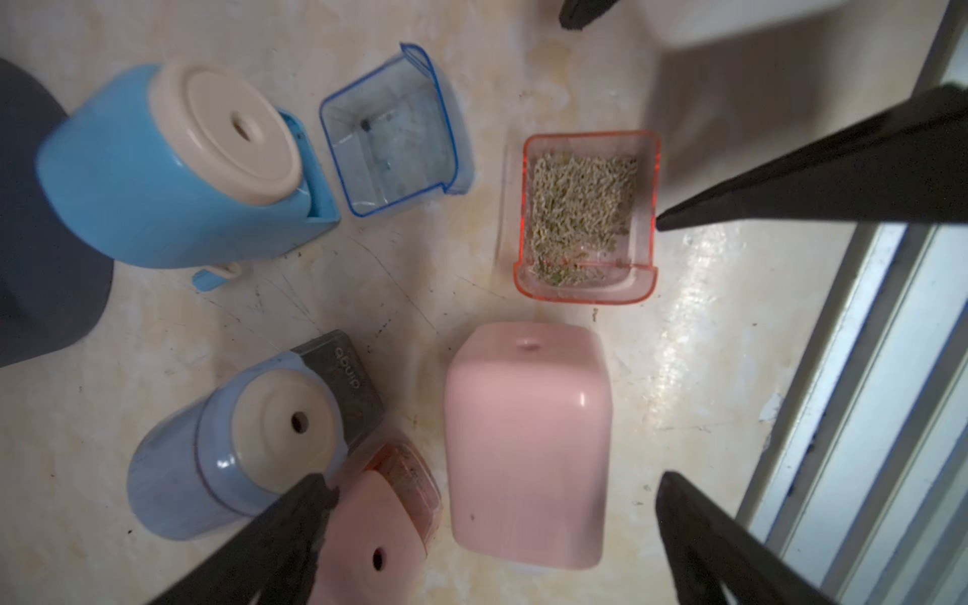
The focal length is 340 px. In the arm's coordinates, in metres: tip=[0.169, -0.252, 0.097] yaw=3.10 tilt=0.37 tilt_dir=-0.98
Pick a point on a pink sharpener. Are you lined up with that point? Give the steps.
Pink sharpener: at (529, 387)
Spot straight below the gripper: (498, 461)
Gap right in the image ≈ 0.009 m
Gap up in the image ≈ 0.022 m
Image right, in the arm's axes = (cos(yaw), sin(yaw)) = (cos(3.10), sin(3.10)) = (-0.999, 0.042)
Image up, in the arm's axes = (-sin(yaw), cos(yaw)) = (-0.042, -0.999)
Move = gap right * image right + gap up * image up = 0.009 * (-0.999, 0.042) + 0.022 * (-0.042, -0.999) = (-0.010, -0.022) m
New position = tip + move = (0.169, -0.252) + (-0.010, -0.022) = (0.159, -0.274) m
Length of the move = sqrt((-0.010)^2 + (-0.022)^2) = 0.024 m
Lined up (within 0.02 m)? 0.024 >= 0.02, so no
